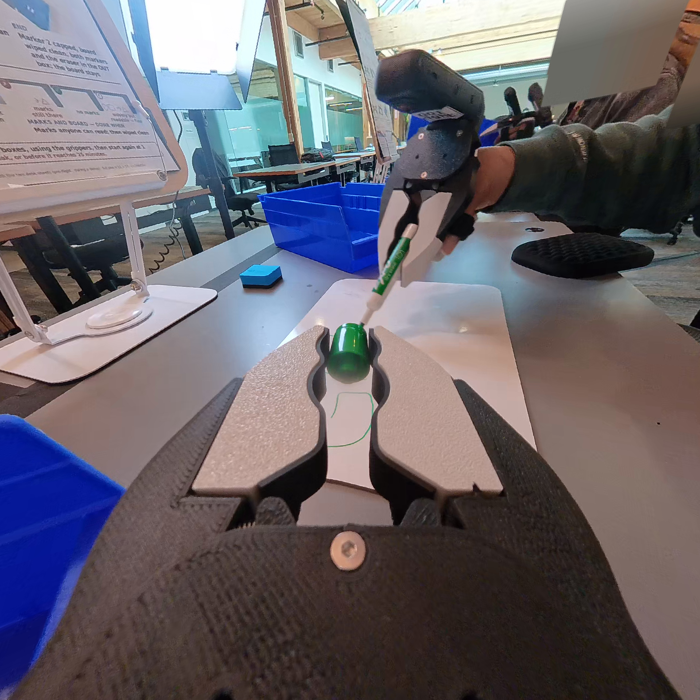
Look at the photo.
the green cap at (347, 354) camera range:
11.8 centimeters.
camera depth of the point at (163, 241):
391.3 centimeters.
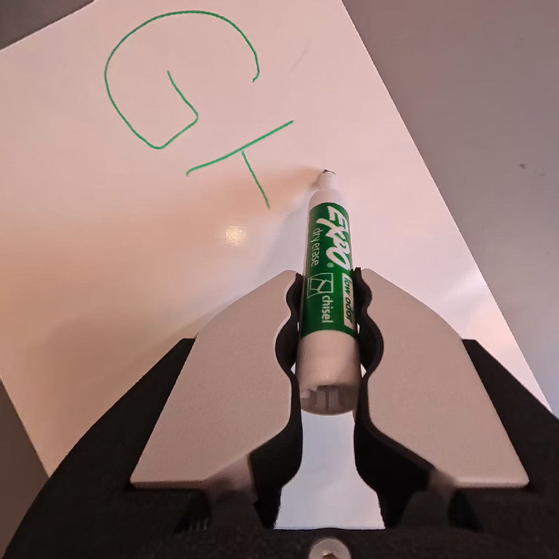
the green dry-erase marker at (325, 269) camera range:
11.8 centimeters.
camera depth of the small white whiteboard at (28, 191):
20.6 centimeters.
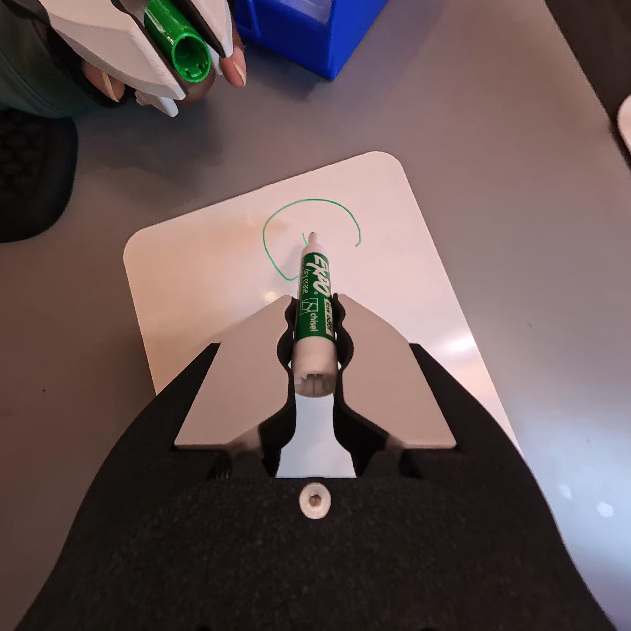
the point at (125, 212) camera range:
21.5 centimeters.
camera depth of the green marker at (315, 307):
11.3 centimeters.
